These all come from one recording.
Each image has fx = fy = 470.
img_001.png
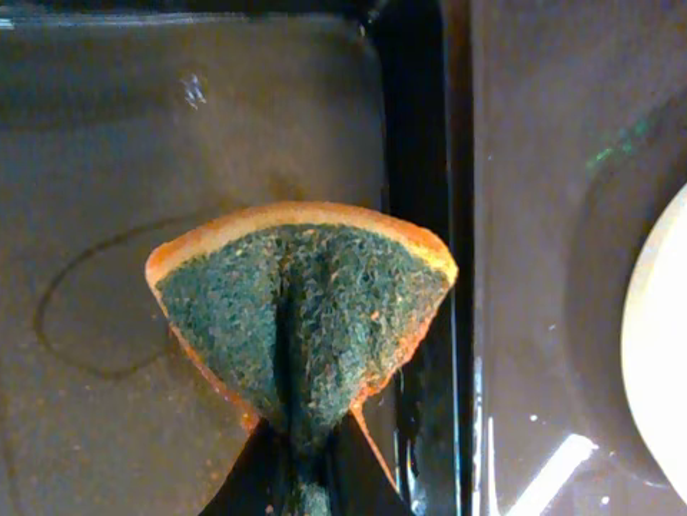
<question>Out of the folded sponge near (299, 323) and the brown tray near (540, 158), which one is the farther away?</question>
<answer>The brown tray</answer>
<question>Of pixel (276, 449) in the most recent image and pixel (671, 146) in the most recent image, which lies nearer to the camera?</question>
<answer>Pixel (276, 449) in the most recent image</answer>
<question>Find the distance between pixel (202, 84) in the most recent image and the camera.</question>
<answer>0.16 metres</answer>
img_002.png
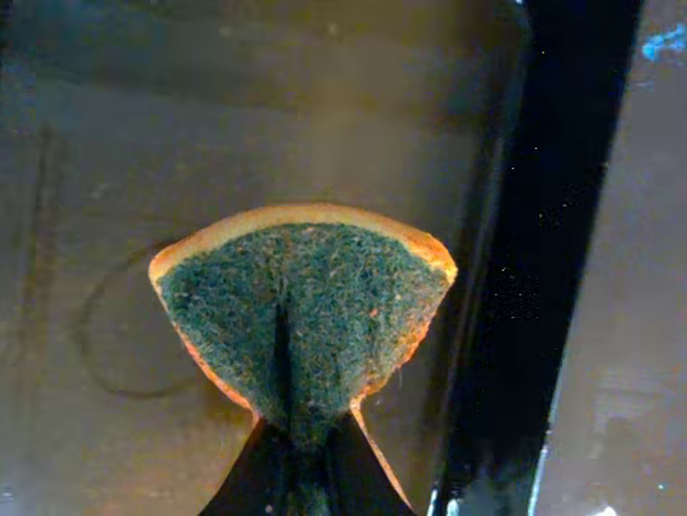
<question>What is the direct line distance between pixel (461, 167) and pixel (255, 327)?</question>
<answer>0.09 metres</answer>
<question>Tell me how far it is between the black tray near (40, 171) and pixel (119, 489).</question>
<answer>0.10 metres</answer>
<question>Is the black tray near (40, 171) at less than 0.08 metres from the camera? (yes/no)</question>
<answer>No</answer>
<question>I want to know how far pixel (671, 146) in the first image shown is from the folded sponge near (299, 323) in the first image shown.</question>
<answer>0.20 metres</answer>
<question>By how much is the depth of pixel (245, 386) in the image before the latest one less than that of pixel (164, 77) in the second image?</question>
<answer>0.05 metres</answer>
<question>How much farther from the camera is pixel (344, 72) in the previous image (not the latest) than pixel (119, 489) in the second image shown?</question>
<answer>0.03 metres</answer>
